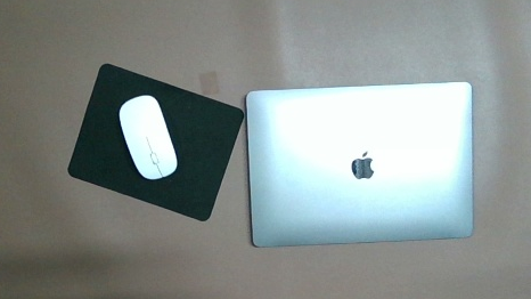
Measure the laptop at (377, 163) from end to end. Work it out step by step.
Actual size ≈ 30.1 cm
Opposite edges: (250, 169), (472, 159)
Size in the image = √((472 - 250)² + (169 - 159)²) = 222 px
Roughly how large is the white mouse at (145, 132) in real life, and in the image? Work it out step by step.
Actual size ≈ 11.0 cm
Opposite edges: (134, 99), (161, 177)
Size in the image = √((161 - 134)² + (177 - 99)²) = 83 px
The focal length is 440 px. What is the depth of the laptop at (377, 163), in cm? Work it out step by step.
Distance from the camera = focal length × actual size / size in the image = 440 × 30.1 / 222 = 59.7 cm
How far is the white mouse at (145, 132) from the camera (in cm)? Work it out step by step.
Distance from the camera = focal length × actual size / size in the image = 440 × 11.0 / 83 = 58.3 cm
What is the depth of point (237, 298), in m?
0.622
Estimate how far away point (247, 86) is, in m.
0.599
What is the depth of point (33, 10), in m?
0.597
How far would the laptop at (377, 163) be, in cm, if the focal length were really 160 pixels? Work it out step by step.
Distance from the camera = focal length × actual size / size in the image = 160 × 30.1 / 222 = 21.7 cm
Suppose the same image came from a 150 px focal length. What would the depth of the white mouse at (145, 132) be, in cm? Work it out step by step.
Distance from the camera = focal length × actual size / size in the image = 150 × 11.0 / 83 = 19.9 cm
